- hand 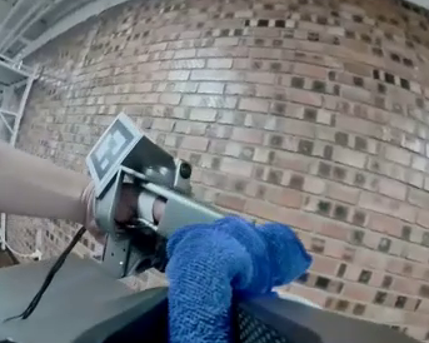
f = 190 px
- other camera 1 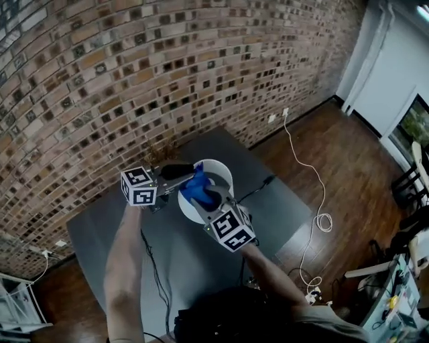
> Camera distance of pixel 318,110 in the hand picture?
64cm.
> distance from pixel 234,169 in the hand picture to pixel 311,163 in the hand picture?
27cm.
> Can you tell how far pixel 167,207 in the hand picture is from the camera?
14cm.
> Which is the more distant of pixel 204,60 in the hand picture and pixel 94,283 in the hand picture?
Pixel 204,60 in the hand picture.
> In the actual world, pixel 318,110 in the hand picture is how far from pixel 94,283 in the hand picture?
104cm.
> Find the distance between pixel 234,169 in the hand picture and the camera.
69cm.
